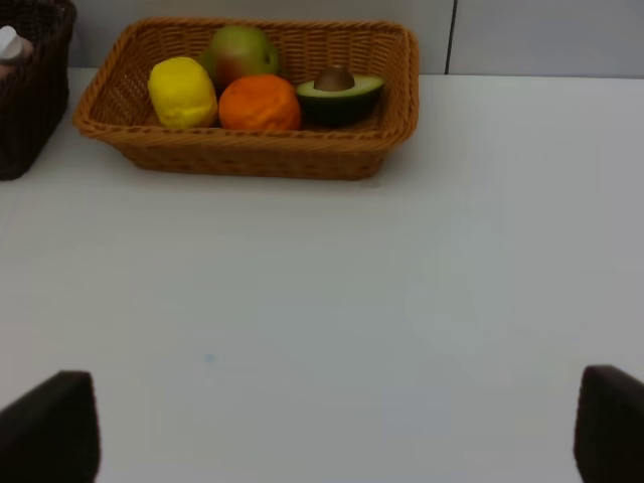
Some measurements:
What depth would a depth sensor at the camera report for pixel (341,290)?
(a) 182.7 cm (b) 47.7 cm (c) 93.3 cm (d) 24.3 cm
(b)

i need the depth for pixel (50,342)
(a) 83.5 cm (b) 45.4 cm (c) 153.8 cm
(b)

Estimate, in the real 3D scene, the distance from pixel (341,290) to pixel (266,418).
(a) 5.7 cm (b) 11.9 cm
(b)

